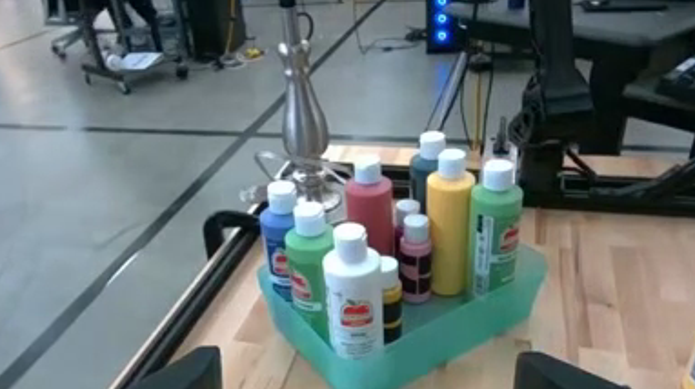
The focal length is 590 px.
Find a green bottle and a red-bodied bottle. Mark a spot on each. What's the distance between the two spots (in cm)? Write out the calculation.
Green bottle: at (495, 211), depth ≈ 52.1 cm
Red-bodied bottle: at (370, 186), depth ≈ 56.3 cm
Gap across the image ≈ 11.1 cm
Depth gap = 56.3 - 52.1 = 4.2 cm
Total distance = √(gap across the image² + depth gap²) = √(11.1² + 4.2²) = 11.9 cm
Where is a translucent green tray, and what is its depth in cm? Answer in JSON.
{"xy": [450, 322], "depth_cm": 49.5}
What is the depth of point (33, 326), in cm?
185.7
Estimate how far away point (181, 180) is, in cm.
247.1
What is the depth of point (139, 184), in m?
2.474
